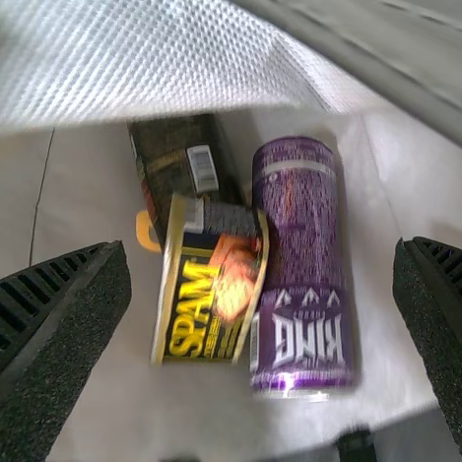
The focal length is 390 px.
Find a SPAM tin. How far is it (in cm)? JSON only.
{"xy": [210, 285], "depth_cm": 20.4}
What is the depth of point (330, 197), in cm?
25.3
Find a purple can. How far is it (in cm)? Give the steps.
Location: (300, 226)
Endpoints: (295, 136), (306, 390)
Size in pixels = sqrt((306 - 295)**2 + (390 - 136)**2) = 254 px
Actual size ~ 15.8 cm
Depth = focal length * actual size / size in pixels = 390 * 15.8 / 254 = 24.3 cm
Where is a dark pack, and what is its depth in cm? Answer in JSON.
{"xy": [182, 162], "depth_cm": 25.4}
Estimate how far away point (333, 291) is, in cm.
22.5
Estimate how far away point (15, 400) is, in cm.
6.3
